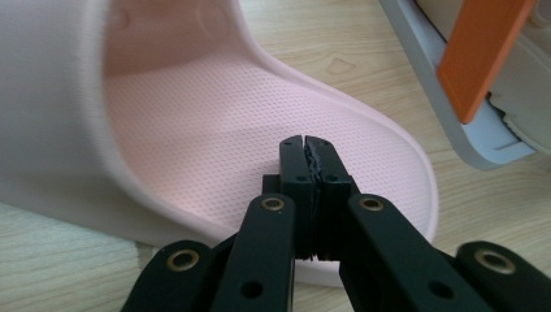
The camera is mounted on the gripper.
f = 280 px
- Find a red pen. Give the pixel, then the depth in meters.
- I'd need a view that shows the red pen, and this one doesn't.
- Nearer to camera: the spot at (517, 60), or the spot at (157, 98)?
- the spot at (157, 98)
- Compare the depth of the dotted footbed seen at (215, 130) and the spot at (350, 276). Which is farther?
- the dotted footbed seen at (215, 130)
